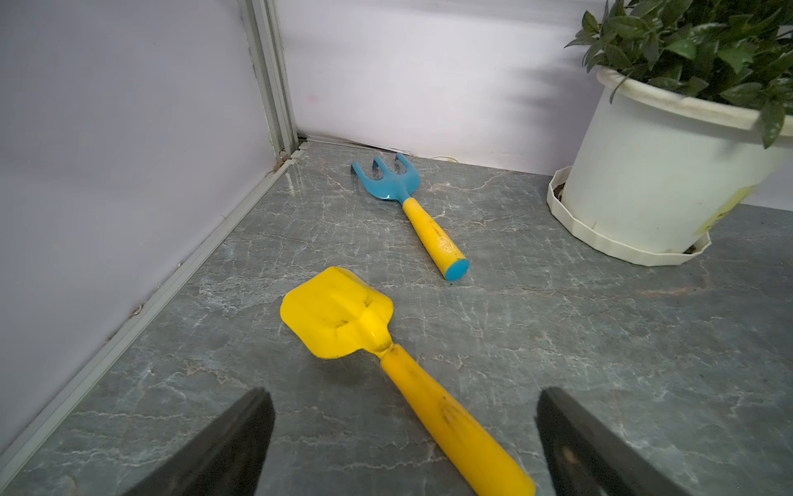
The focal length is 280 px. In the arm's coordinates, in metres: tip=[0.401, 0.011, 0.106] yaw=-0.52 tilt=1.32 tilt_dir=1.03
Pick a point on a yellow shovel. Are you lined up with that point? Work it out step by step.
Yellow shovel: pixel (337, 314)
Spot straight below the gripper: (390, 474)
Error right in the image ≈ -0.040 m
Error up in the image ≈ 0.081 m
Image right, in the arm's axes = (cos(yaw), sin(yaw)) = (cos(-0.52), sin(-0.52)) = (0.868, -0.497)
Image up, in the arm's axes = (-sin(yaw), cos(yaw)) = (0.497, 0.868)
Move = error right × image right + error up × image up = -0.040 × (0.868, -0.497) + 0.081 × (0.497, 0.868) = (0.006, 0.090) m
Goal = tip + move = (0.401, 0.011) + (0.006, 0.090) = (0.407, 0.101) m
Length of the move = √(0.006² + 0.090²) = 0.090 m
Lined up (within 0.02 m)? 0.090 ≥ 0.02, so no
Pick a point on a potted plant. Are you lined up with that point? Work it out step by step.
Potted plant: pixel (689, 135)
Spot straight below the gripper: (390, 474)
Error right in the image ≈ 0.216 m
Error up in the image ≈ 0.166 m
Image right, in the arm's axes = (cos(yaw), sin(yaw)) = (cos(-0.52), sin(-0.52)) = (0.868, -0.497)
Image up, in the arm's axes = (-sin(yaw), cos(yaw)) = (0.497, 0.868)
Move = error right × image right + error up × image up = 0.216 × (0.868, -0.497) + 0.166 × (0.497, 0.868) = (0.270, 0.037) m
Goal = tip + move = (0.401, 0.011) + (0.270, 0.037) = (0.671, 0.048) m
Length of the move = √(0.270² + 0.037²) = 0.273 m
Lined up (within 0.02 m)? 0.273 ≥ 0.02, so no
